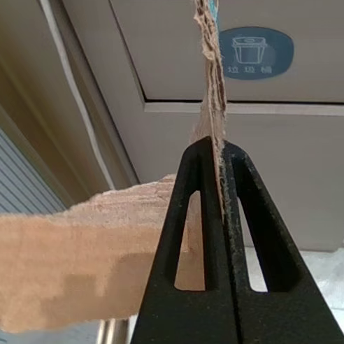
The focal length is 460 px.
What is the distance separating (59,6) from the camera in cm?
47.2

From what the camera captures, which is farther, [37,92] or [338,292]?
[338,292]

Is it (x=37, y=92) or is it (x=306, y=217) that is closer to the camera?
(x=37, y=92)

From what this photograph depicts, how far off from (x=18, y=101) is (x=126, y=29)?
151 mm

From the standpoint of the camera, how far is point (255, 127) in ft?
2.13

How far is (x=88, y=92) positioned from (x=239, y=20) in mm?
203

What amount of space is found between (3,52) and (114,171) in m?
0.28

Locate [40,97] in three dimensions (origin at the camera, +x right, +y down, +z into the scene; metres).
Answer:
(-0.158, -0.090, 0.550)

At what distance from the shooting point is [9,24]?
17.60 inches

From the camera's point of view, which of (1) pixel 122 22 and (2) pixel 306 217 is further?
(2) pixel 306 217

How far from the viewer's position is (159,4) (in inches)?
18.32

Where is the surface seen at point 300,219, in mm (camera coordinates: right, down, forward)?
(256, 94, 918)

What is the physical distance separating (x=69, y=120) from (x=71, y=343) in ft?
1.38

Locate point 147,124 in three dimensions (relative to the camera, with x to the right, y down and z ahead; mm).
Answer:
(-36, -71, 670)

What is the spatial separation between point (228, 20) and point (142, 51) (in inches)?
4.47

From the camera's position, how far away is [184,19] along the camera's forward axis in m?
0.48

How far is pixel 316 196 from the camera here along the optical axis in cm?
82.7

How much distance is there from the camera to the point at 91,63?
1.839 feet

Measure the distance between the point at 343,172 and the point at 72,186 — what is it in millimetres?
434

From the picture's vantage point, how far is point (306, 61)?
528 mm

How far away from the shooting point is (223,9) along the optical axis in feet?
1.51
